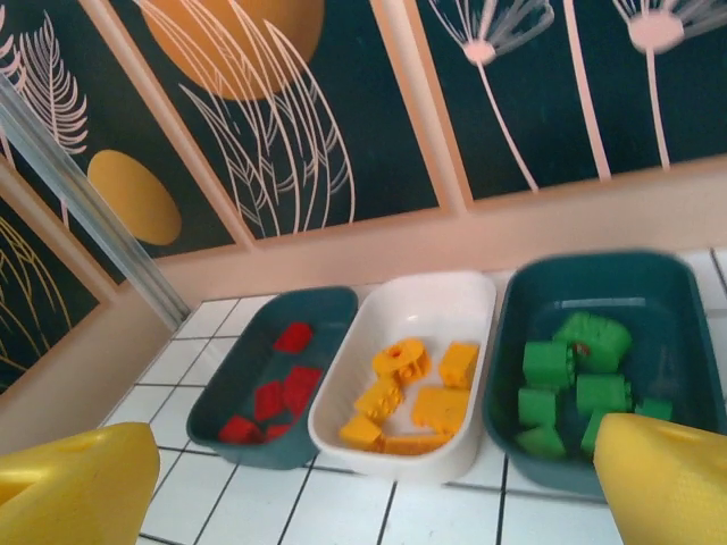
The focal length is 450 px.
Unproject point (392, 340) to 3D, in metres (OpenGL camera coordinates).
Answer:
(0.037, -0.079, -0.566)

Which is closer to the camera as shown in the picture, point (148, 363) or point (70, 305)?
point (70, 305)

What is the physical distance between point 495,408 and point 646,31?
35.3 centimetres

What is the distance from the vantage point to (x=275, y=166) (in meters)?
0.609

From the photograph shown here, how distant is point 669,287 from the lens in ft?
1.399

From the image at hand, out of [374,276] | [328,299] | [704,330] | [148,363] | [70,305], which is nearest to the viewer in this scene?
[704,330]

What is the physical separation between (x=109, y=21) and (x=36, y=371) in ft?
1.692

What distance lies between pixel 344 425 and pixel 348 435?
0.031m

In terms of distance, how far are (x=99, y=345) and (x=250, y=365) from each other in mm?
349

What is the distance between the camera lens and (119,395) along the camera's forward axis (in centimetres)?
78.1

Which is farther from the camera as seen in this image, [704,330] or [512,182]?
[512,182]

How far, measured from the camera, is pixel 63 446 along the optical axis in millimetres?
79

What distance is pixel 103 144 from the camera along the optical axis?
26.93 inches

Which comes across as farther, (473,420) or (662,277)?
(662,277)

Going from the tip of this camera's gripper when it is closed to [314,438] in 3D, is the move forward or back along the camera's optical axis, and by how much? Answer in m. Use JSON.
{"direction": "forward", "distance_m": 0.323}

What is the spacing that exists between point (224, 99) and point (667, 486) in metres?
0.602

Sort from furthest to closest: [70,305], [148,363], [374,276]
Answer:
1. [148,363]
2. [70,305]
3. [374,276]

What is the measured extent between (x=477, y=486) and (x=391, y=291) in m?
0.245

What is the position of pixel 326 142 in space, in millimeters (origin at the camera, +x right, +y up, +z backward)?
(-46, 168, -560)

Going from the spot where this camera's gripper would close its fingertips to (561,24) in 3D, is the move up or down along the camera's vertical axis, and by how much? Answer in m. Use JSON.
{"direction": "up", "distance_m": 0.264}

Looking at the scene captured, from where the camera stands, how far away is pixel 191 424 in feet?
1.639

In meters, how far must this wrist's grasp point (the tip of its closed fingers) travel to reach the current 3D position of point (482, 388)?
0.329

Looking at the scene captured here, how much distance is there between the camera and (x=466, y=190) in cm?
54.1

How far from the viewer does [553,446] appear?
0.356 m

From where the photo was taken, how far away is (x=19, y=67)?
2.092 feet

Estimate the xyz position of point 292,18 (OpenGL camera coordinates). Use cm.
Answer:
(-7.5, 27.6, -47.5)

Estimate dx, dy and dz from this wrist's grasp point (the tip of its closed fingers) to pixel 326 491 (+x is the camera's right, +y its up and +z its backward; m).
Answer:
(-0.038, -0.178, -0.351)
